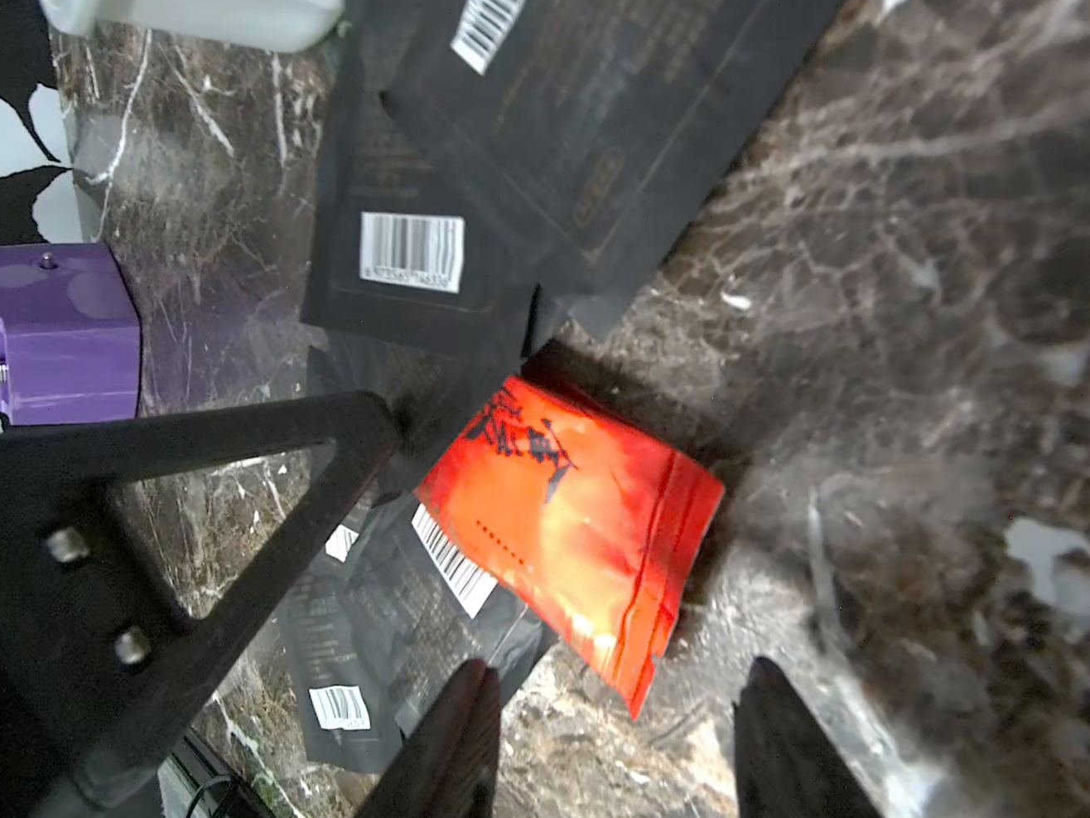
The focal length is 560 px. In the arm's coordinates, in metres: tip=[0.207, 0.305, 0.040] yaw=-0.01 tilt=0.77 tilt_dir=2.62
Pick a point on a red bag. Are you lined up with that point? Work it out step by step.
Red bag: pixel (578, 529)
Where the gripper would land if lowered straight down: (675, 625)
Offset right in the image ≈ -0.020 m
Offset up in the image ≈ 0.015 m
Image right, in the arm's axes = (cos(yaw), sin(yaw)) = (cos(-0.01), sin(-0.01)) = (1.000, -0.010)
Image up, in the arm's axes = (-sin(yaw), cos(yaw)) = (0.010, 1.000)
Move = offset right × image right + offset up × image up = -0.020 × (1.000, -0.010) + 0.015 × (0.010, 1.000) = (-0.020, 0.015) m
Target = tip + move = (0.207, 0.305) + (-0.020, 0.015) = (0.187, 0.320) m
Length of the move = √((-0.020)² + 0.015²) = 0.025 m
Lined up (within 0.02 m)? 0.025 ≥ 0.02, so no
